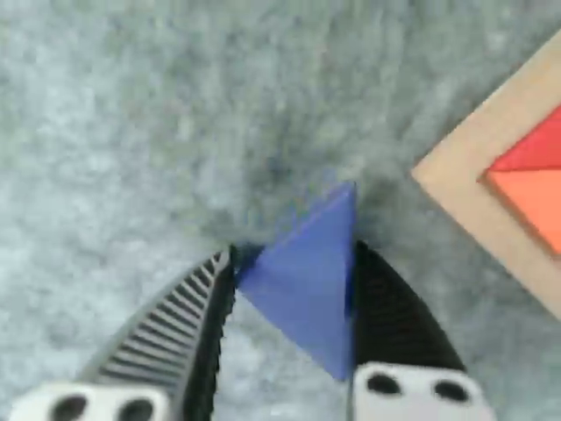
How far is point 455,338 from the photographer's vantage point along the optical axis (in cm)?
12.9

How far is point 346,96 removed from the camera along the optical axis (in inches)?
3.64

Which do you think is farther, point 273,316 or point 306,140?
point 273,316

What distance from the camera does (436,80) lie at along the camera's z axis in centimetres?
9.1

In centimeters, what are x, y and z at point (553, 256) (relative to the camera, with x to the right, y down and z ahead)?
(7.8, 1.1, 11.3)

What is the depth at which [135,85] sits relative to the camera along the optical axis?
0.298 ft

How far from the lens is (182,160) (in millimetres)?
100

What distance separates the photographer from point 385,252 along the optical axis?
11.3 centimetres

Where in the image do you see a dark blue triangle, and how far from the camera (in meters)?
(307, 281), 0.110 meters

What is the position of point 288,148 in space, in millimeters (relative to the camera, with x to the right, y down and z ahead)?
(2, -17, 98)

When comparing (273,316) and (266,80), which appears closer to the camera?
(266,80)

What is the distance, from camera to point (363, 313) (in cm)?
9.7

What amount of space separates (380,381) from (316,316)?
0.131ft

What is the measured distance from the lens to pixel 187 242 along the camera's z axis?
111 mm

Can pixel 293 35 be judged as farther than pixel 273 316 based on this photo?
No
